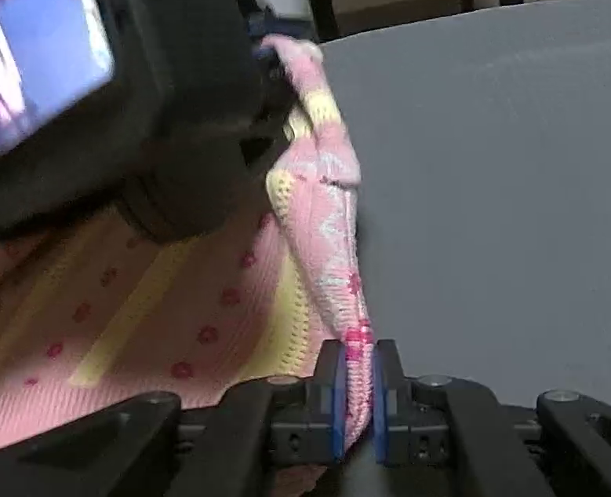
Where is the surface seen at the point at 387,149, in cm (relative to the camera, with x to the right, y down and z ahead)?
(4.0, -4.9, 28.5)

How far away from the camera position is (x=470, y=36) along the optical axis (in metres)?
0.36

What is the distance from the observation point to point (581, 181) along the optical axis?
0.775 ft

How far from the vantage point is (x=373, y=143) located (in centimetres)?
29.3

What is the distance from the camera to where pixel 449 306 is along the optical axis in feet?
0.68

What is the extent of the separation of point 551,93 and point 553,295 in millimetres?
144

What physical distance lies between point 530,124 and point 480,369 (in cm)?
14.6

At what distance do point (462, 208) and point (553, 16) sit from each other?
212 mm

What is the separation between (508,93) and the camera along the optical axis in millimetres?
299

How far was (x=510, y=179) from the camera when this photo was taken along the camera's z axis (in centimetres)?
24.8

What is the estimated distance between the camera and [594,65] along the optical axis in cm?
30.4

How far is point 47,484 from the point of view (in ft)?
0.21

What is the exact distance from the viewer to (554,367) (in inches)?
6.98

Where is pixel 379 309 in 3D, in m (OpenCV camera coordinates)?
(0.027, 0.022, 0.214)

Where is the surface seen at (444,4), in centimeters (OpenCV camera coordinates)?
(37.0, -66.4, 147.5)
